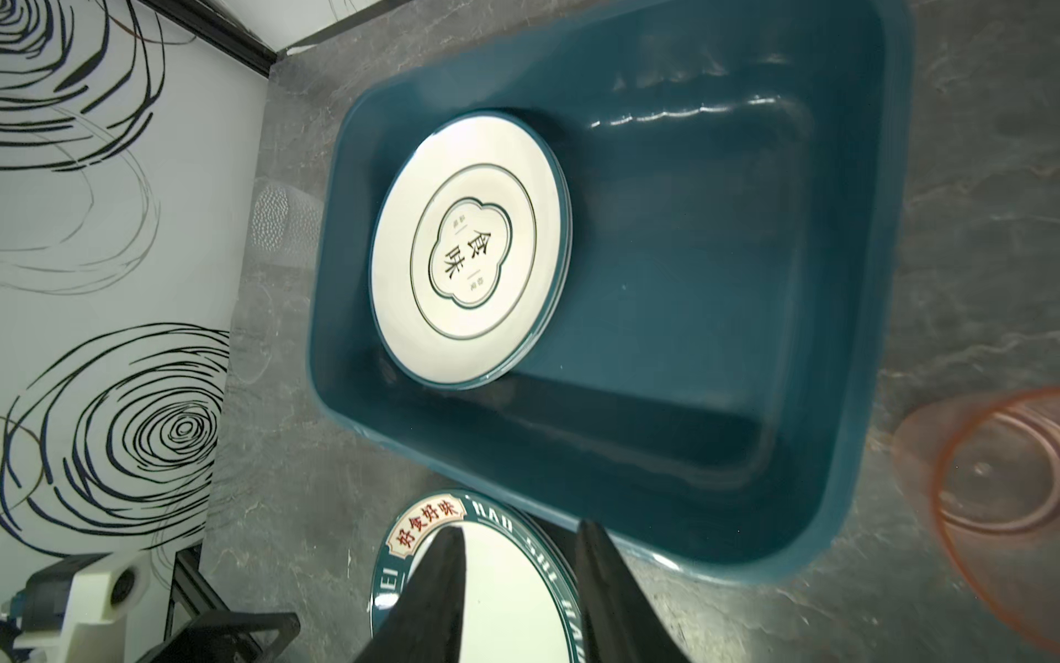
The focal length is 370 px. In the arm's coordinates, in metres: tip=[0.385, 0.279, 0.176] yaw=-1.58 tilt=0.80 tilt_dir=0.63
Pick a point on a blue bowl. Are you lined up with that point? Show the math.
Blue bowl: pixel (679, 415)
Spot straight below the gripper: (647, 450)
Gap right in the image ≈ 0.019 m
Gap up in the image ≈ 0.020 m
Image right, in the arm's axes = (cos(yaw), sin(yaw)) = (cos(-1.58), sin(-1.58)) = (-0.009, -1.000)
Image up, in the arm's axes = (-sin(yaw), cos(yaw)) = (1.000, -0.009)
Move = gap right × image right + gap up × image up = 0.019 × (-0.009, -1.000) + 0.020 × (1.000, -0.009) = (0.020, -0.019) m
Goal = tip + move = (0.385, 0.279) + (0.020, -0.019) = (0.405, 0.260) m
Distance to move = √(0.020² + (-0.019)²) = 0.028 m
Lined up (within 0.02 m)? 0.028 ≥ 0.02, so no
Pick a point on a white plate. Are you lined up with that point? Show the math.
White plate: pixel (472, 229)
Spot straight below the gripper: (647, 450)
Gap right in the image ≈ -0.119 m
Gap up in the image ≈ 0.151 m
Image right, in the arm's axes = (cos(yaw), sin(yaw)) = (cos(-1.58), sin(-1.58)) = (-0.009, -1.000)
Image up, in the arm's axes = (-sin(yaw), cos(yaw)) = (1.000, -0.009)
Move = gap right × image right + gap up × image up = -0.119 × (-0.009, -1.000) + 0.151 × (1.000, -0.009) = (0.152, 0.118) m
Goal = tip + move = (0.385, 0.279) + (0.152, 0.118) = (0.537, 0.397) m
Distance to move = √(0.152² + 0.118²) = 0.192 m
Lined up (within 0.02 m)? 0.192 ≥ 0.02, so no
